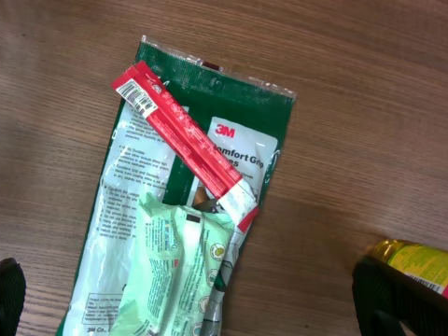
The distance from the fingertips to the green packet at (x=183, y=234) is 12.6 centimeters.
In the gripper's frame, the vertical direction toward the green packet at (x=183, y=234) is down.
